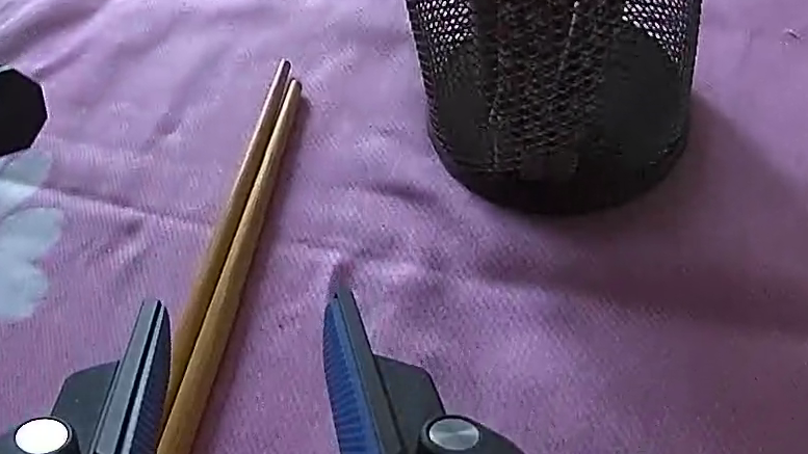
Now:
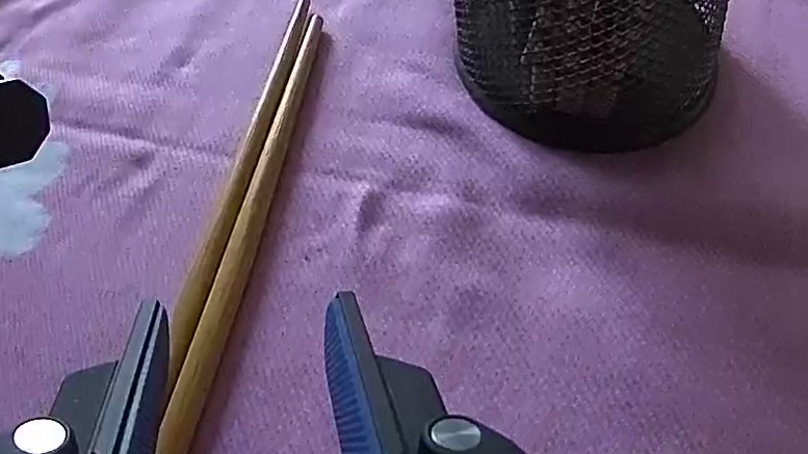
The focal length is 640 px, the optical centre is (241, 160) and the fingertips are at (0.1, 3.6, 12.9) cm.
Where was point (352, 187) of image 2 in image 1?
[324, 256]
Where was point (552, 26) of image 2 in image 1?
[513, 98]
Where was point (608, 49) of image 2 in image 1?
[568, 118]
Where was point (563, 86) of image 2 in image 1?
[523, 156]
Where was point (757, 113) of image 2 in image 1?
[729, 165]
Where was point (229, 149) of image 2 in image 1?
[211, 218]
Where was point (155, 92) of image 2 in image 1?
[144, 160]
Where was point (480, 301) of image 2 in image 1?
[440, 369]
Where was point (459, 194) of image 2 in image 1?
[424, 263]
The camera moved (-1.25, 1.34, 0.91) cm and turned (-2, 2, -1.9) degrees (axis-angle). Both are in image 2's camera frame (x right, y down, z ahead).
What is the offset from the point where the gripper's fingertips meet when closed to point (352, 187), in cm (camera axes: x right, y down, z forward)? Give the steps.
Same point in image 1: (324, 256)
Lens distortion: small
Without the rotation = (324, 256) rotated by (2, -2, 1.9) degrees = (298, 235)
Disparity in x = 298 - 352 = -54 px
Pixels from centre = 298 - 241 = 57 px
Depth = (focal length * move right - pixels from centre * move ahead) / disparity = (640 * (-1.25) - 57 * 0.91) / (-54) = (-800 - 51.87) / (-54) = -851.87 / (-54) = 15.8 cm
Right of the camera = (x - centre x) * depth / focal length = (352 - 241) * 15.8 / 640 = 2.7 cm
Down from the camera = (y - centre y) * depth / focal length = (187 - 160) * 15.8 / 640 = 0.7 cm
From the fingertips = (right, down, depth) - fingertips = (2.7, 0.7, 15.8) - (0.1, 3.6, 12.9) = (2.6, -2.9, 2.9) cm
Between the fingers? no
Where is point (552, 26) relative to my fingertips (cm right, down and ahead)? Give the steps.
Same point in image 1: (513, 98)
Lens distortion: too large to triangulate
Estimated depth ~ 12.6 cm
Right of the camera ~ 6.8 cm
Down from the camera ~ -2.9 cm
From the fingertips = (right, down, depth) - fingertips = (6.8, -2.9, 12.6) - (0.1, 3.6, 12.9) = (6.7, -6.5, -0.3) cm
Between the fingers? no
